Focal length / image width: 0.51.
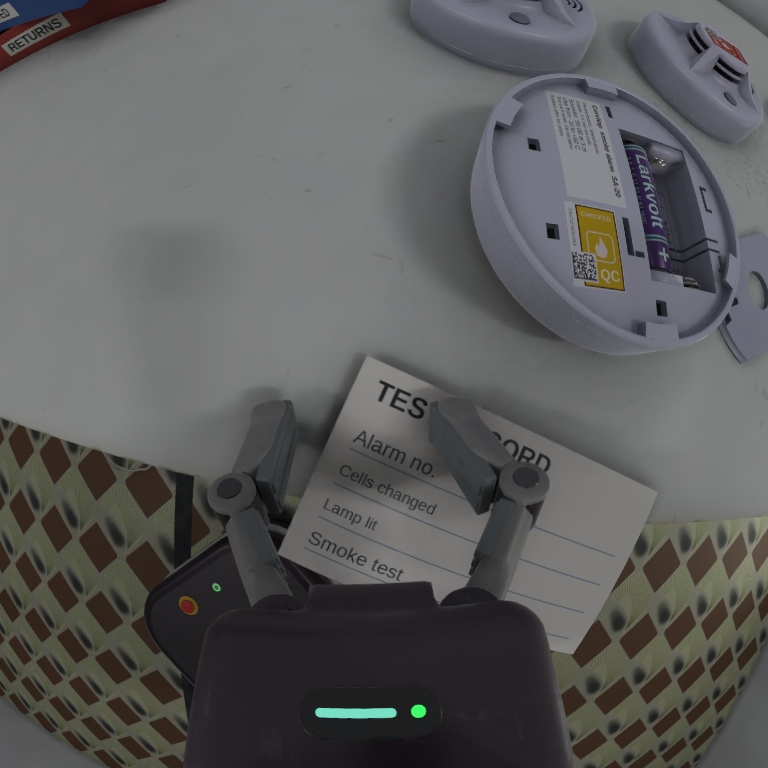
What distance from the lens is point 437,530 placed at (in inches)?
4.93

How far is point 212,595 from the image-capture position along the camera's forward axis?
0.689m

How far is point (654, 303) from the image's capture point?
0.315 ft

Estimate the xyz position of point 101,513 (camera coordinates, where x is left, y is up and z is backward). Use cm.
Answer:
(88.8, -40.7, -96.0)

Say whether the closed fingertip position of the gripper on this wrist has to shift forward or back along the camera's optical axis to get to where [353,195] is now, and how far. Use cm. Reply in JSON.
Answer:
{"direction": "forward", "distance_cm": 2.1}

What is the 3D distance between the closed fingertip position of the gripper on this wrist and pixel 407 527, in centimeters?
3.7

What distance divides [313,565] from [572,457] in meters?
0.099

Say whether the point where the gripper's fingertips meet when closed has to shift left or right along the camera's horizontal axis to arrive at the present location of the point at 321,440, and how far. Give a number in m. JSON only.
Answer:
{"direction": "left", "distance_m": 0.018}

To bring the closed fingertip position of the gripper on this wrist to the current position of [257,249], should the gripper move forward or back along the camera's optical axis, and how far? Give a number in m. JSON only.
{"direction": "forward", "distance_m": 0.020}

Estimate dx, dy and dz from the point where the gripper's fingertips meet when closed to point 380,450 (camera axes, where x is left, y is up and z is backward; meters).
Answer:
(-0.002, -0.008, -0.007)

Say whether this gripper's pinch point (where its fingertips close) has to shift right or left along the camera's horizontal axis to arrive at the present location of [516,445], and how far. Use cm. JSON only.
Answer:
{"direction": "right", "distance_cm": 4.9}

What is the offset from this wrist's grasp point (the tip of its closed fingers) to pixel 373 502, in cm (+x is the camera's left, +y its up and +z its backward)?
(0.0, -2.6, -0.6)

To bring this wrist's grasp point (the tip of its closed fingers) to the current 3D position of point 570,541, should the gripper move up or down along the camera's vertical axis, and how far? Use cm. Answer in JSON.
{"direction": "down", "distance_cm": 4.4}

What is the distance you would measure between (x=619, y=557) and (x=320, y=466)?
12.1 centimetres

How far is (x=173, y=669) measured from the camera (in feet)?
3.048

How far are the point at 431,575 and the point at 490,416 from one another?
5.9 centimetres

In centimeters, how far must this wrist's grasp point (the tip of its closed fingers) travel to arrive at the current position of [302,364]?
3.7

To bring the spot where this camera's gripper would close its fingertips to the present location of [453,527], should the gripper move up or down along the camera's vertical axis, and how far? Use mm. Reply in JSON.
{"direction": "down", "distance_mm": 35}

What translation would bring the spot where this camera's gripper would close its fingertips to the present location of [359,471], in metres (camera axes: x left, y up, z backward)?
(0.005, -0.015, -0.007)

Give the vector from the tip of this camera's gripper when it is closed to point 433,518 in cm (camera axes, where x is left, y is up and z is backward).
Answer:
(-2.0, -3.1, -0.6)
